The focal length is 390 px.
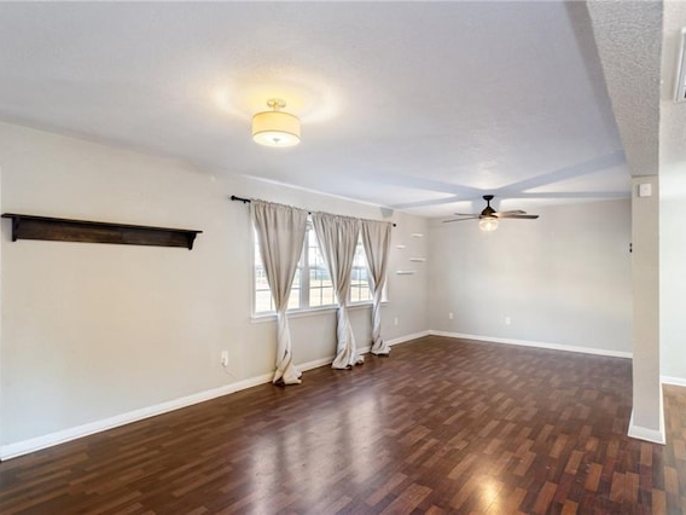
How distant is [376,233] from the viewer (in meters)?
6.43

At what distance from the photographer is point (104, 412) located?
3.40 m

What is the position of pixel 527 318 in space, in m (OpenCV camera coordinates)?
(3.27, 1.08, 6.94)

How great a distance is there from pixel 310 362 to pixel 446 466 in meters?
2.88

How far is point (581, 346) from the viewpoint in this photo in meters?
6.40

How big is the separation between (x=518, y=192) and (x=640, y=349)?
8.79 feet

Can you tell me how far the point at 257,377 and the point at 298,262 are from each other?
1.53 m

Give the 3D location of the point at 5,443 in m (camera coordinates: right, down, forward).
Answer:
(-2.50, 1.37, 2.89)

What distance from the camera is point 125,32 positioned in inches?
69.3

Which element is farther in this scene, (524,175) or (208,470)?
(524,175)

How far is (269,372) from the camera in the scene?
4.82m

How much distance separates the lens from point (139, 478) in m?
2.63

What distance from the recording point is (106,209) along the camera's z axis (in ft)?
11.3

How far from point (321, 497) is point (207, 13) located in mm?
2644

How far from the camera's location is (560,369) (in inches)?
212

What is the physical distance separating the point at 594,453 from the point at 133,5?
3980 millimetres

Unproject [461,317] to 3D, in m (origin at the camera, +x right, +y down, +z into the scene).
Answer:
(2.34, 1.18, 7.69)

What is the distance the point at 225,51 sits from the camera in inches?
74.8

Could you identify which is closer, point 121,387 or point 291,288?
point 121,387

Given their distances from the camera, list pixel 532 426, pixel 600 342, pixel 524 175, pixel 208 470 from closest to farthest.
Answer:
pixel 208 470 < pixel 532 426 < pixel 524 175 < pixel 600 342

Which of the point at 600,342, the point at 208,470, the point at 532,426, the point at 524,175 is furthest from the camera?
the point at 600,342

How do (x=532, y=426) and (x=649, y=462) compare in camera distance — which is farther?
(x=532, y=426)

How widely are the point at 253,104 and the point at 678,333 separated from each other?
5787mm
